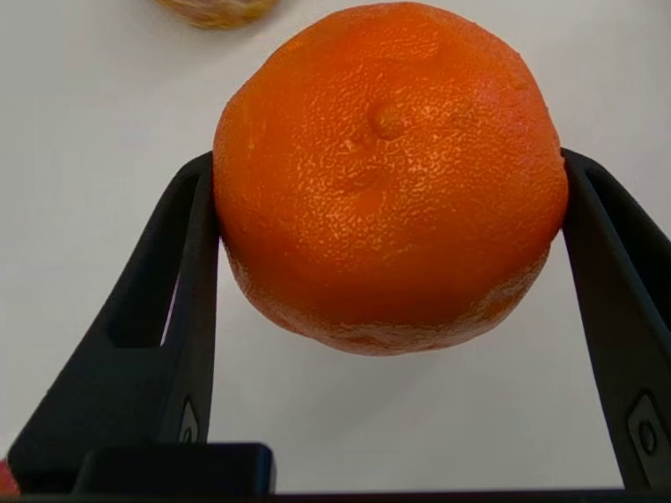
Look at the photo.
What's the minimum gripper opening that fits around the orange at (393, 180), in m?

0.063 m

If I'm looking through this camera, how far away is the orange at (393, 180), in m?

0.088 m

